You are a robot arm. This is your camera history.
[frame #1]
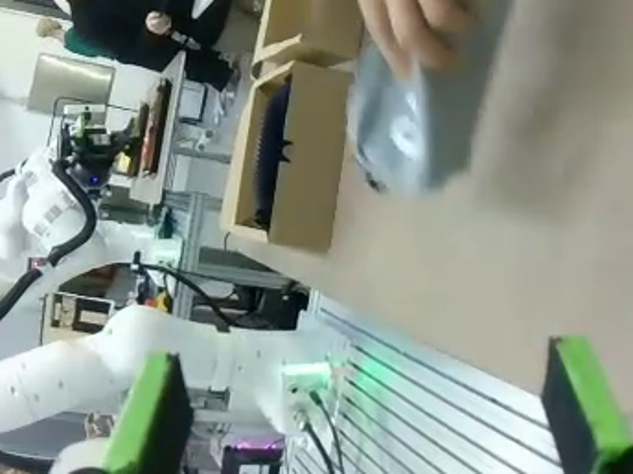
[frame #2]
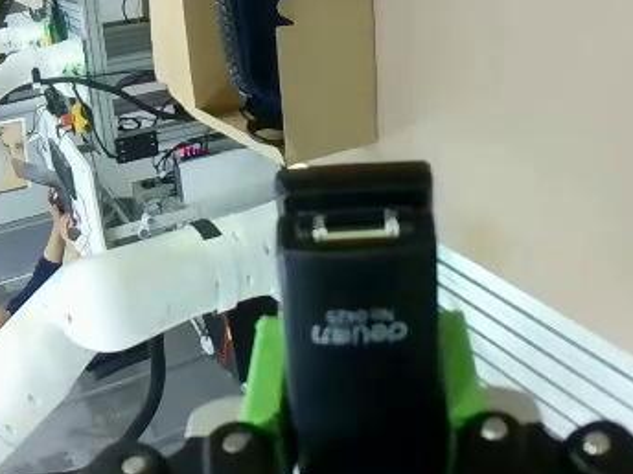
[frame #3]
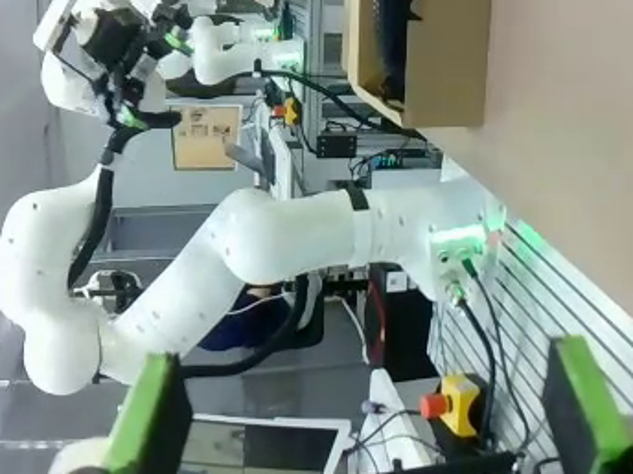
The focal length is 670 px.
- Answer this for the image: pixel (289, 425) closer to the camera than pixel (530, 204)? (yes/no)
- No.
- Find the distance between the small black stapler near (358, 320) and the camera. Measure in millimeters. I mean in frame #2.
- Around 120 mm.
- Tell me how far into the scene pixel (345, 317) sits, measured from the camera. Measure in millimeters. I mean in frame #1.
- Around 1113 mm.
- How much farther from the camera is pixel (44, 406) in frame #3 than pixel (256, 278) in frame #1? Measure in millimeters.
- 980 mm.
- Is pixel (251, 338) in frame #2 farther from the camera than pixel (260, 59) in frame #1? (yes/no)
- Yes.
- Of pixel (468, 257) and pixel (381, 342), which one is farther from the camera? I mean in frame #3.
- Pixel (381, 342).
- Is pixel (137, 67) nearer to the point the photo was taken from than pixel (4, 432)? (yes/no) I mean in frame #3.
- Yes.
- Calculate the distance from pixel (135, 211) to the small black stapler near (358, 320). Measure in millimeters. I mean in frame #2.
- Around 2390 mm.
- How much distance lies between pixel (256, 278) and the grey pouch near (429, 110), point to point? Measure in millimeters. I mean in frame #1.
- Around 2295 mm.
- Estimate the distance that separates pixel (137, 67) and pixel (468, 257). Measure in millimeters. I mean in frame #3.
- Around 523 mm.
